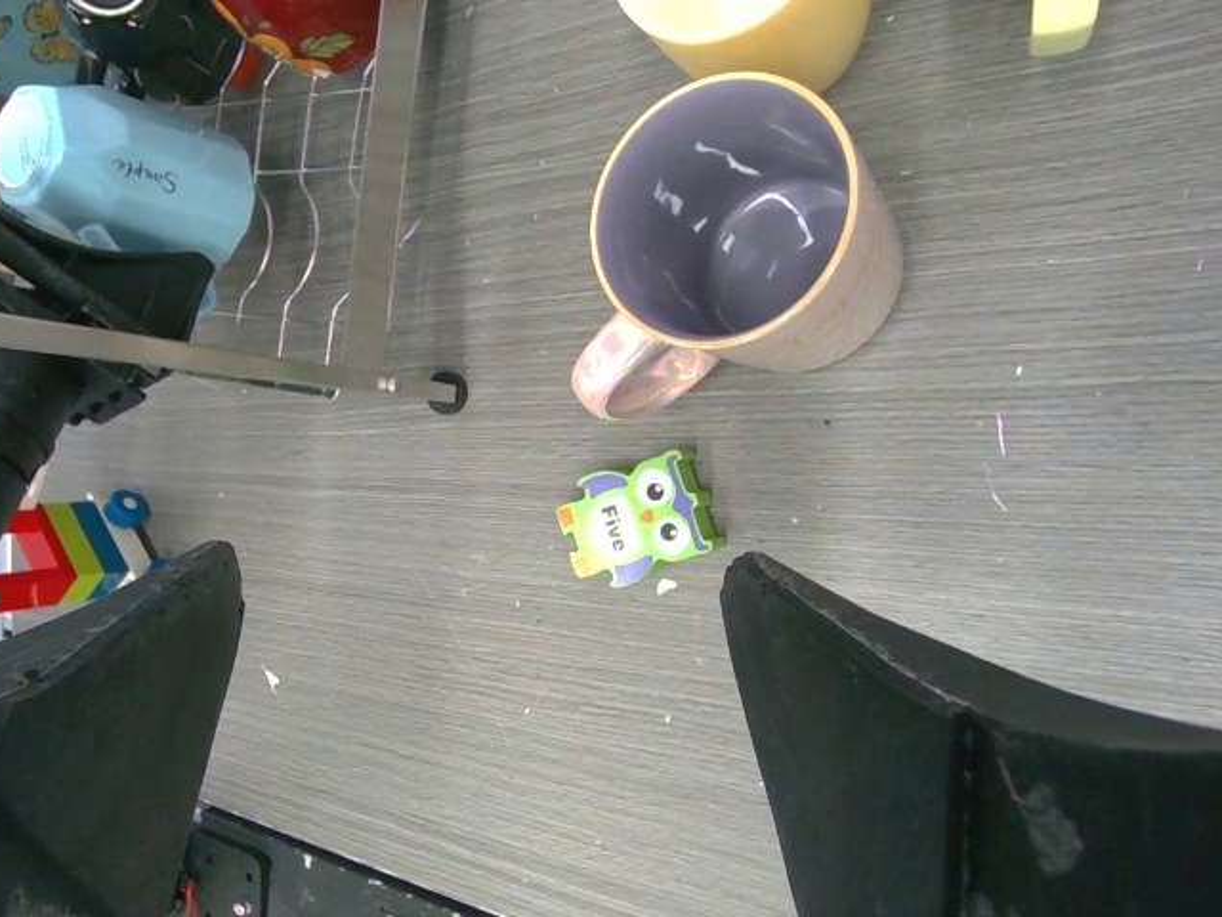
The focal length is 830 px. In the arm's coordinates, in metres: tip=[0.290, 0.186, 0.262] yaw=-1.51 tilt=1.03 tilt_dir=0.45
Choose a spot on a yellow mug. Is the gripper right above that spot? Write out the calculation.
Yellow mug: pixel (789, 39)
Spot straight below the gripper: (798, 527)
Gap right in the image ≈ 0.020 m
Gap up in the image ≈ 0.170 m
Image right, in the arm's axes = (cos(yaw), sin(yaw)) = (cos(-1.51), sin(-1.51)) = (0.061, -0.998)
Image up, in the arm's axes = (-sin(yaw), cos(yaw)) = (0.998, 0.061)
Move = gap right × image right + gap up × image up = 0.020 × (0.061, -0.998) + 0.170 × (0.998, 0.061) = (0.171, -0.010) m
Target = tip + move = (0.290, 0.186) + (0.171, -0.010) = (0.461, 0.176) m
Distance to move = √(0.171² + (-0.010)²) = 0.171 m
Lined up (within 0.02 m)? 0.171 ≥ 0.02, so no
